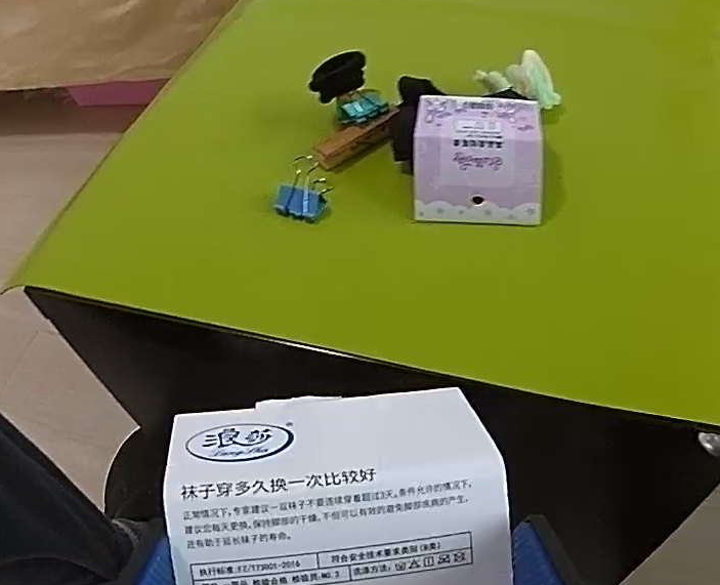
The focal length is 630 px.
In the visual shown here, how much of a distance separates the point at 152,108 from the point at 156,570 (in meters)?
0.409

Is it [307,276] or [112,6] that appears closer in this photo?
[307,276]

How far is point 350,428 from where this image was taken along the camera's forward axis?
0.122 metres

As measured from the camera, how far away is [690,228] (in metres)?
0.299

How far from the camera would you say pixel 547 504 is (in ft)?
1.098

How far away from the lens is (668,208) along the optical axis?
31.0cm

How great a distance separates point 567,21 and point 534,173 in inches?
8.97

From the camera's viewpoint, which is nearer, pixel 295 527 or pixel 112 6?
pixel 295 527

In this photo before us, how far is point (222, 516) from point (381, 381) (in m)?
0.181

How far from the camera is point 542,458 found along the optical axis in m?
0.292

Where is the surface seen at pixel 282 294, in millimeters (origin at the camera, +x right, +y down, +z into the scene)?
(-37, 1, 301)

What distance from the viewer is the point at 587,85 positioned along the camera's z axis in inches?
15.20

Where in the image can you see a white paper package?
[334,520]

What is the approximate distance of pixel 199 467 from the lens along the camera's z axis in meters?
0.112

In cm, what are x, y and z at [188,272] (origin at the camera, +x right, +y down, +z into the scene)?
(-8.9, -1.2, 32.2)

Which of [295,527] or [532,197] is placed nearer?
[295,527]

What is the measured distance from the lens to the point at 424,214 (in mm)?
317

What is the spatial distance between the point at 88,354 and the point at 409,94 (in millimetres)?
257
